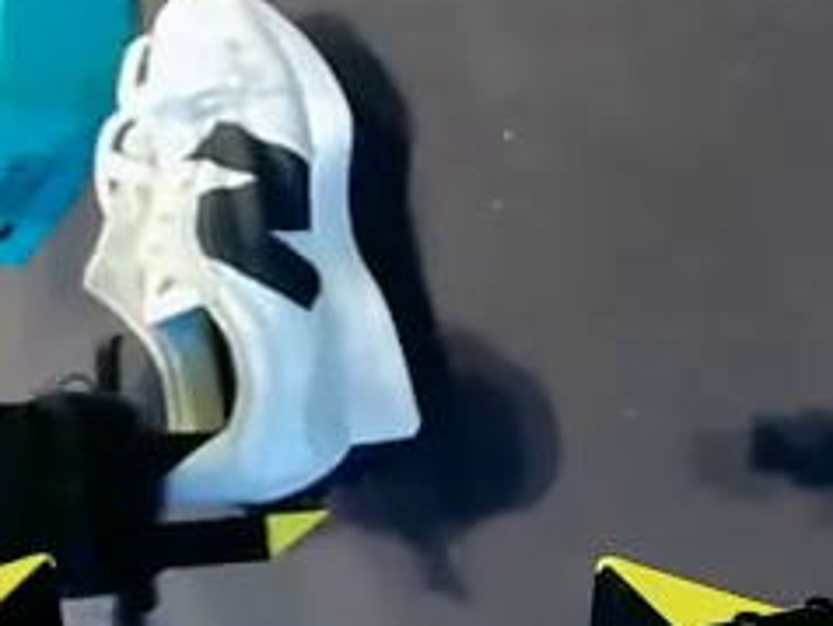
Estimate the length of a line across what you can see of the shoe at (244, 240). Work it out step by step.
True size ~ 13.8 cm
Endpoints: (90, 276), (349, 217)
Size in the image = sqrt((349 - 90)**2 + (276 - 217)**2) = 266 px
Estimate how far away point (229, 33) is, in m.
0.361
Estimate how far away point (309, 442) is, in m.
0.317
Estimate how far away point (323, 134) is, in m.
0.358
